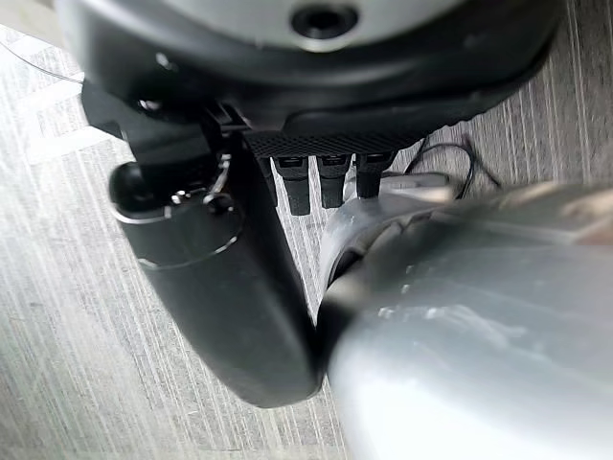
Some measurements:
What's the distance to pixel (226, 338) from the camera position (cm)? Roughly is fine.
Looks like 7 cm.
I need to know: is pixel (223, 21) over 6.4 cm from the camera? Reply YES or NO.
NO.
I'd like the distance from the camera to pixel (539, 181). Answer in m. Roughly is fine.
Depth: 0.55 m.
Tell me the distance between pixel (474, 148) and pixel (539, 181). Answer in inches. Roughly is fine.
The distance is about 5 in.
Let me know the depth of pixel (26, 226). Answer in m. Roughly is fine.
0.80 m from the camera.
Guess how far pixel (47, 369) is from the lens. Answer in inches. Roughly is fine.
Close to 36 in.
